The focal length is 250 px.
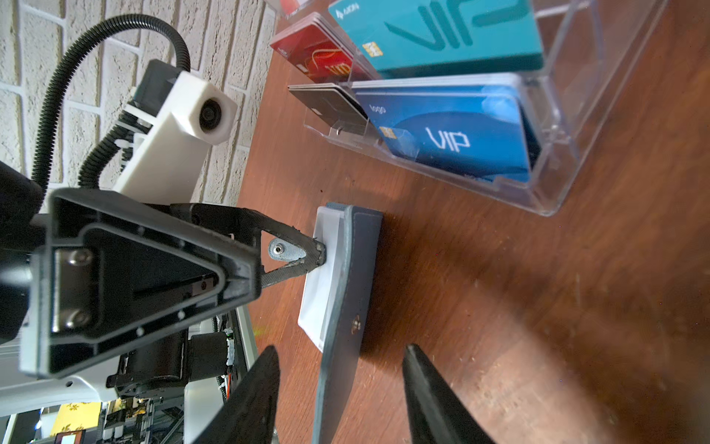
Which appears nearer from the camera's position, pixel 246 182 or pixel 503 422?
pixel 503 422

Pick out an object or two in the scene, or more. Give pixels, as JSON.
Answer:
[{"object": "clear acrylic rack", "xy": [557, 115]}]

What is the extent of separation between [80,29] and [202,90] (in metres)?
0.471

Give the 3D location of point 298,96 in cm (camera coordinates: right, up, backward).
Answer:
(-3.6, 9.6, -21.4)

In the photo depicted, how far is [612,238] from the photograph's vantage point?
0.287ft

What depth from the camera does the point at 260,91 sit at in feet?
1.847

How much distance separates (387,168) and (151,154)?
0.149 metres

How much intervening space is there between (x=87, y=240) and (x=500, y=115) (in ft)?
0.501

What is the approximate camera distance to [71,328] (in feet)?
0.294

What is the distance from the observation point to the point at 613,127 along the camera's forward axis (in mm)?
91

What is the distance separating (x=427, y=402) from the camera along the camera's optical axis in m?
0.072

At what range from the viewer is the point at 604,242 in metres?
0.089

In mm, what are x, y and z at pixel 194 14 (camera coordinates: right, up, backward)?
(-267, 346, -456)

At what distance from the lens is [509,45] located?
8.3cm

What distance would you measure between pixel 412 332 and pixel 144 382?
372 millimetres

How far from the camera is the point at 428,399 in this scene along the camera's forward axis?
71mm

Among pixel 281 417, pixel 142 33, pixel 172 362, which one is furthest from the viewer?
pixel 142 33

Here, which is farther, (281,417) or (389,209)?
(281,417)
